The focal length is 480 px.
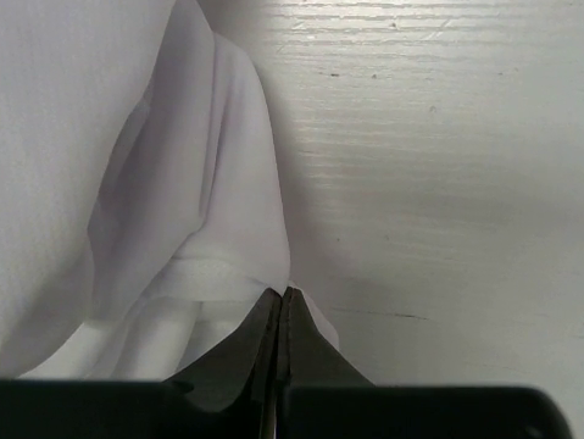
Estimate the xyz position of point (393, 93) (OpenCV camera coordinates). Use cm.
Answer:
(3.6, -4.4, 17.0)

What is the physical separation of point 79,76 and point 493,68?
12.9cm

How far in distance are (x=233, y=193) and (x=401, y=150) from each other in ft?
0.206

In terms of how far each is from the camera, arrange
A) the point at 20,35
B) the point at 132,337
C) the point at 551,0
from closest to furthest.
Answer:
the point at 20,35 → the point at 551,0 → the point at 132,337

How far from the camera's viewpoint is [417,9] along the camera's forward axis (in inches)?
6.38

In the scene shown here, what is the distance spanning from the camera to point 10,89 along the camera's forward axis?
0.353 ft

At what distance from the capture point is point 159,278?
0.575 ft

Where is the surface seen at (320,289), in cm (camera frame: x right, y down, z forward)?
(1.2, 2.9, 19.4)

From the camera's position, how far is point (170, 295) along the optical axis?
7.03 inches

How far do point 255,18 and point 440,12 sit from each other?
63 mm

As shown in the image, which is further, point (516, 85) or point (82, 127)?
point (516, 85)

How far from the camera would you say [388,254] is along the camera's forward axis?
0.607ft

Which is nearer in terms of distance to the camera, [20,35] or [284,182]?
[20,35]

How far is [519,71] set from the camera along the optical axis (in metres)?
0.161

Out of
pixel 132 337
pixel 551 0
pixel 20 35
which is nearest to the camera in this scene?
pixel 20 35

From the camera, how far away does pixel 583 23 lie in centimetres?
15.5

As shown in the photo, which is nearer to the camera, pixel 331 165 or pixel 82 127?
pixel 82 127

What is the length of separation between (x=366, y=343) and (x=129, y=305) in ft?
0.312

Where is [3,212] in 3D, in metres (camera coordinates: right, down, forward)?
(-0.064, -0.001, 0.107)

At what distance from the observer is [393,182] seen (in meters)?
0.178

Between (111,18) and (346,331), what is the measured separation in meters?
0.140

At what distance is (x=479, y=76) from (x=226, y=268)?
0.360 ft

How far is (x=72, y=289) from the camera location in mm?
120
